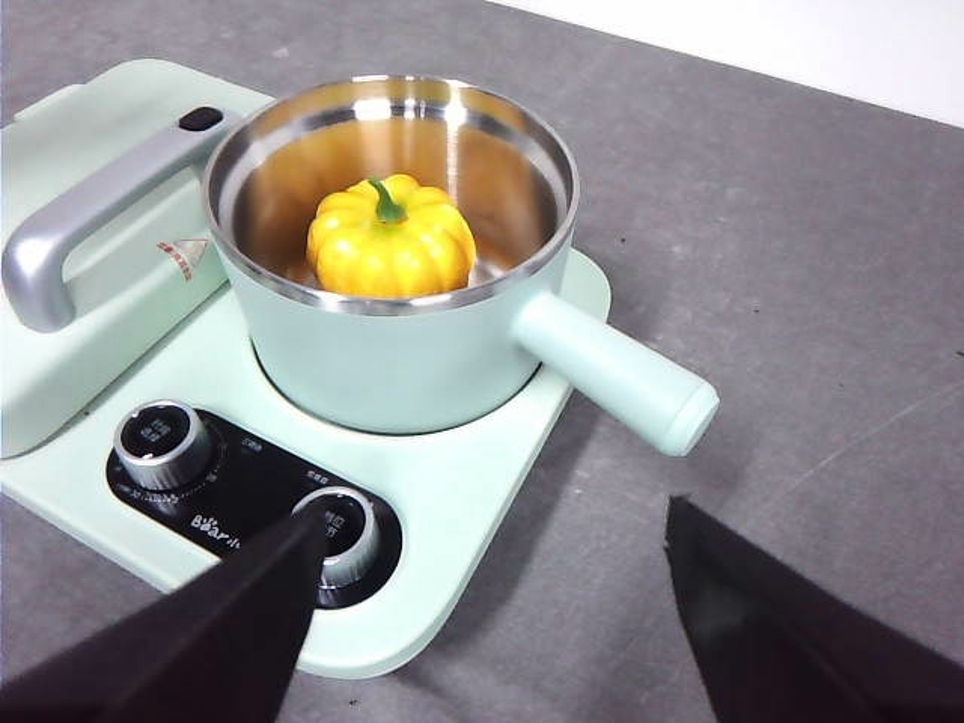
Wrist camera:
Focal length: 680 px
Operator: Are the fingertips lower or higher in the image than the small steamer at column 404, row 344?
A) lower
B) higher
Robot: A)
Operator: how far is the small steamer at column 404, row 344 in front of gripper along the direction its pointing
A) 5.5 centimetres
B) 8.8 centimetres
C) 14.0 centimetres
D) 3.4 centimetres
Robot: C)
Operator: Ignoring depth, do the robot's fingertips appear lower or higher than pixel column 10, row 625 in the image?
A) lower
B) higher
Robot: B)
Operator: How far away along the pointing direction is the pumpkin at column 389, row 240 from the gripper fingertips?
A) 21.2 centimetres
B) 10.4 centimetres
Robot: A)
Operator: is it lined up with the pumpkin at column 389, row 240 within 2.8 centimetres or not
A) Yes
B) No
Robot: B)
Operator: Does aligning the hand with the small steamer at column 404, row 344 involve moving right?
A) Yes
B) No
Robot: B)
